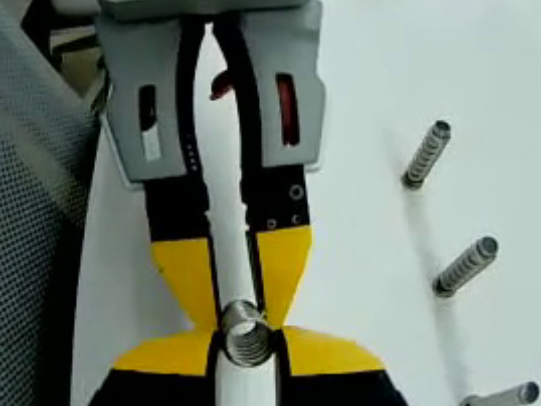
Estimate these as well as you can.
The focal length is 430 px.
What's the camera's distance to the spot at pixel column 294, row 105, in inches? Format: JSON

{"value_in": 5.9}

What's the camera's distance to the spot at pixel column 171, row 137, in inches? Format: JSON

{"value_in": 5.7}

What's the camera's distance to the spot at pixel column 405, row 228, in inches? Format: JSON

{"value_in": 10.8}

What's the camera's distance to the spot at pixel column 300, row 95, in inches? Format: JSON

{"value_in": 5.9}

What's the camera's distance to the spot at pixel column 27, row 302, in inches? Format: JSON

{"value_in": 8.7}

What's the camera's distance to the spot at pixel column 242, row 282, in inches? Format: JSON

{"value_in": 9.6}

